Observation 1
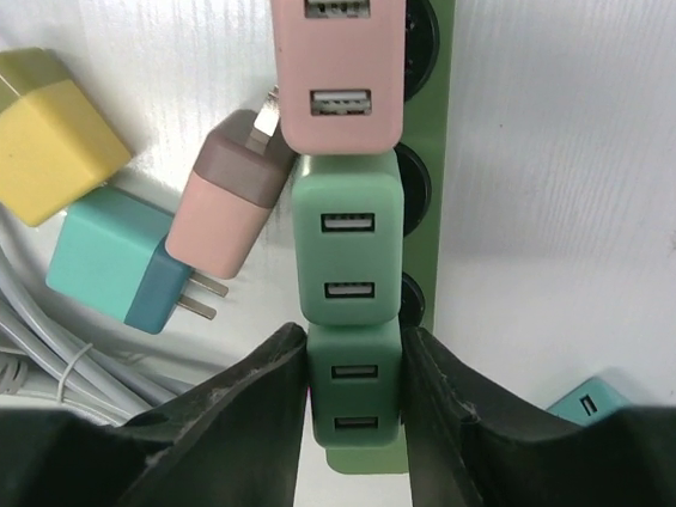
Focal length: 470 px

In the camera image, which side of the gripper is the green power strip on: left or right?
Right.
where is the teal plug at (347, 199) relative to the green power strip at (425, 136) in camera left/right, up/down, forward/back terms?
Left 0.023 metres, down 0.026 metres, back 0.042 metres.
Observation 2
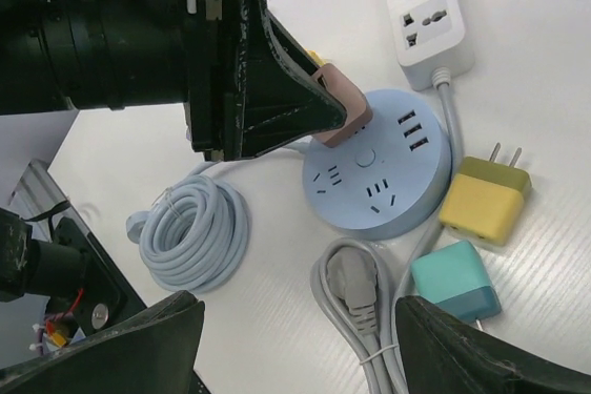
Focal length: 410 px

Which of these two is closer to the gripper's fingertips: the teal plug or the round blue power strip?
The teal plug.
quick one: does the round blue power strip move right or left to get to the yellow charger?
Right.
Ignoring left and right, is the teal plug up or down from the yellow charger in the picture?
Down.
